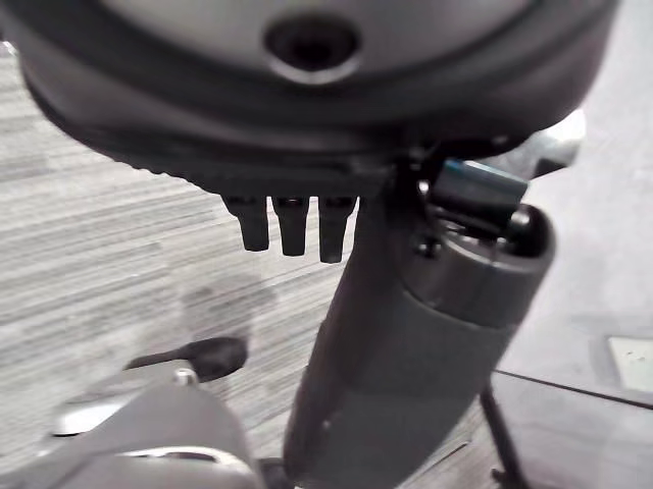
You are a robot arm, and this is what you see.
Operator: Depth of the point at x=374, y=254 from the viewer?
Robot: about 6.5 cm
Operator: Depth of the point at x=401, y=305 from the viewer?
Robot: about 6.1 cm
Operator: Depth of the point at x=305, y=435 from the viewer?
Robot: about 10.5 cm
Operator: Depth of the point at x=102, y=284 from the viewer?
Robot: about 49.1 cm
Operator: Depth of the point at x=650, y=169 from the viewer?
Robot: about 38.8 cm
